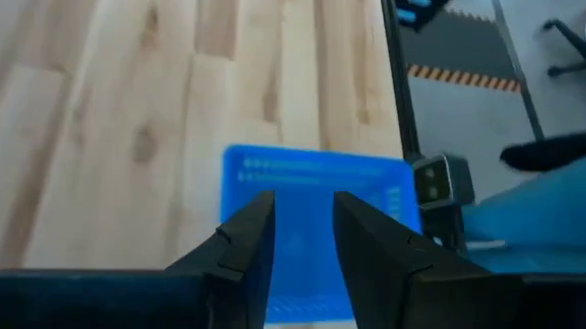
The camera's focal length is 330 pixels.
| tool tip to the basket at 308,181 (cm) | 17.4 |
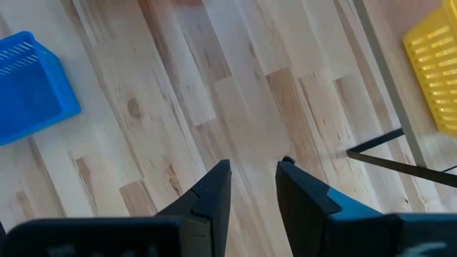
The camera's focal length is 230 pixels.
| tool tip to the black shelf leg at 400,168 (cm) | 20.0 |
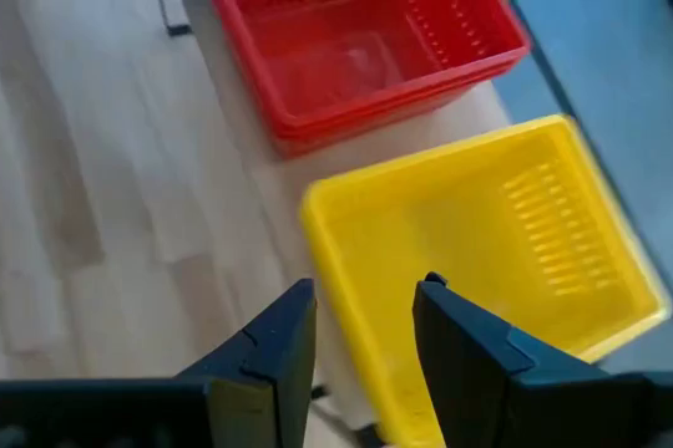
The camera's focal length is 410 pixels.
| tool tip to the yellow basket at 485,260 (cm) | 16.2 |
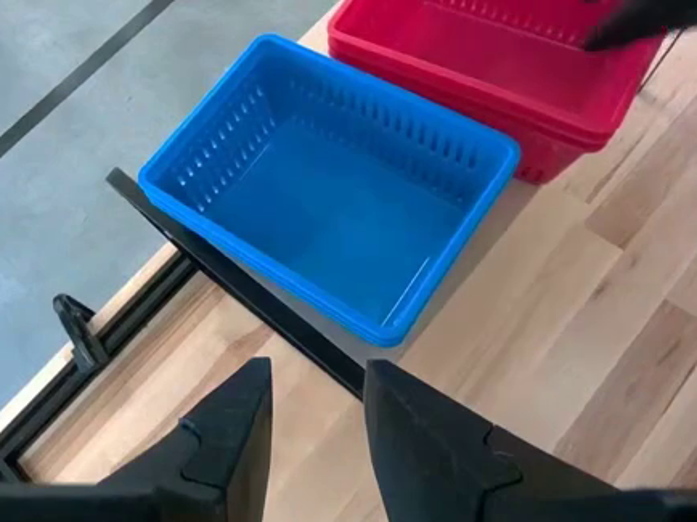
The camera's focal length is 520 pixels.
| tool tip to the blue basket at 334,183 (cm) | 37.0 |
